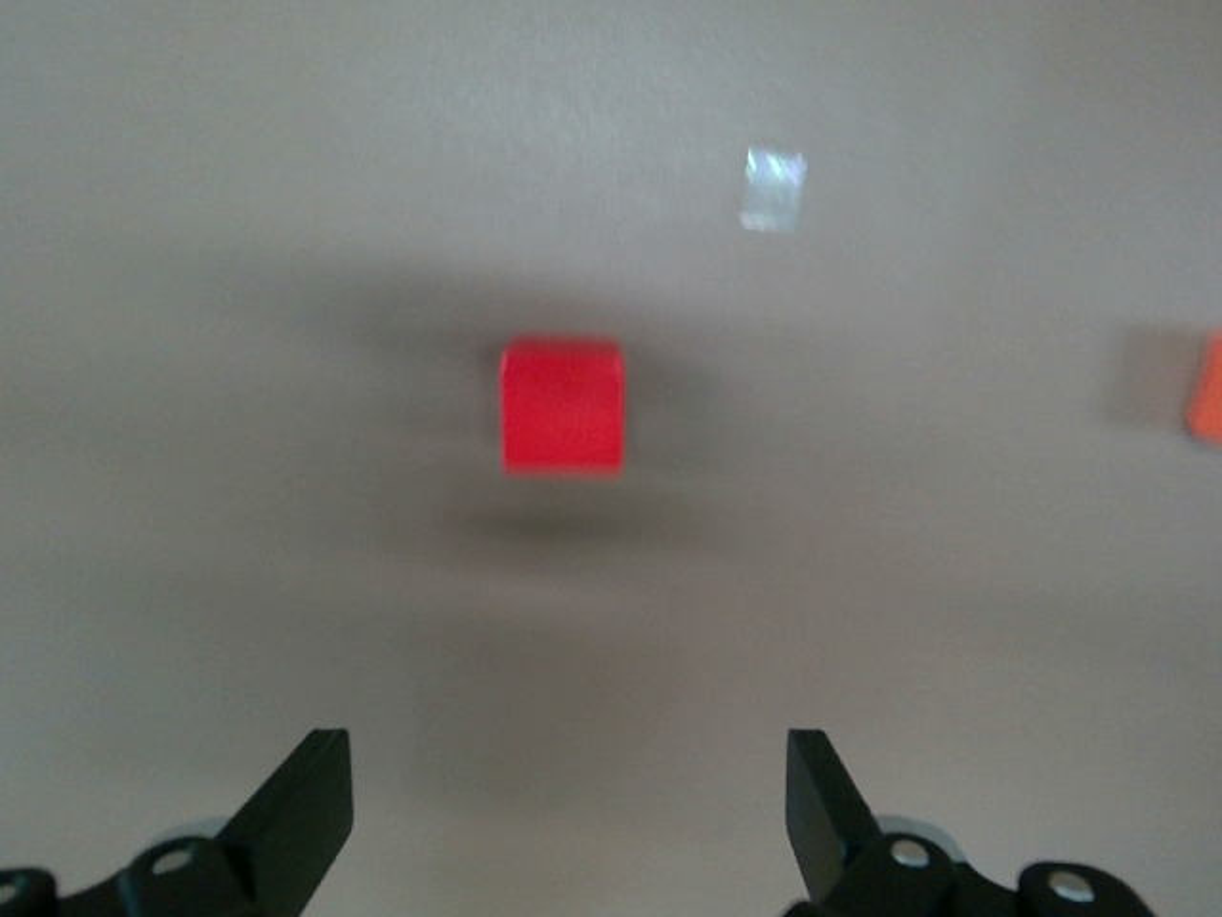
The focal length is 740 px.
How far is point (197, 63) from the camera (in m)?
0.29
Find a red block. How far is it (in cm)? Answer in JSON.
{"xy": [566, 407], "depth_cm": 29.4}
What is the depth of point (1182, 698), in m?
0.42
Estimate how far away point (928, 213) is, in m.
0.32
